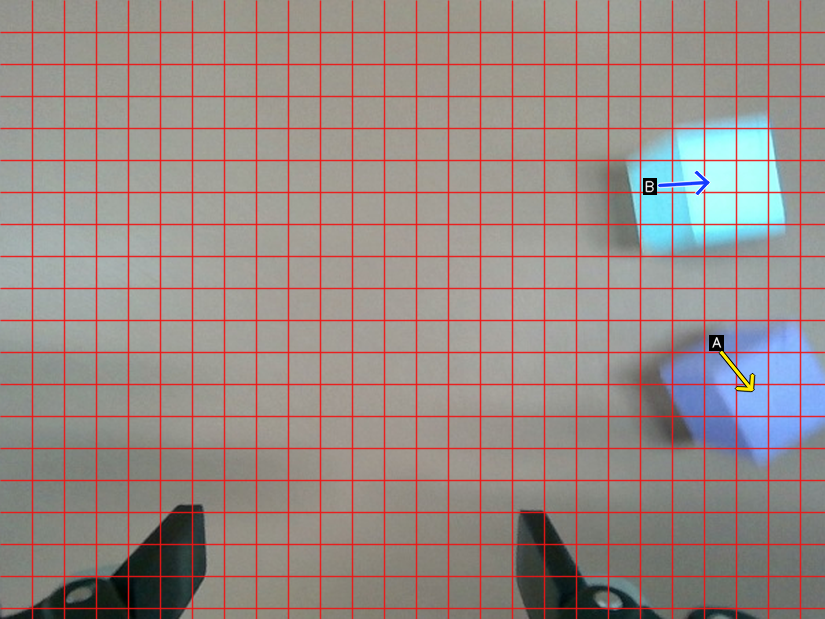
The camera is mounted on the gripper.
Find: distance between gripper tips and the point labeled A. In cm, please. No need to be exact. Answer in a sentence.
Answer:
It's 26 cm.
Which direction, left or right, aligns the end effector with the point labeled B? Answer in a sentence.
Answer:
Pretty sure it's right.
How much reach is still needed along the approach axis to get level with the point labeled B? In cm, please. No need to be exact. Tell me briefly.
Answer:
Roughly 15 cm ahead of the tips.
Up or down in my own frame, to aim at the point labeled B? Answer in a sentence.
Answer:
I'd say up.
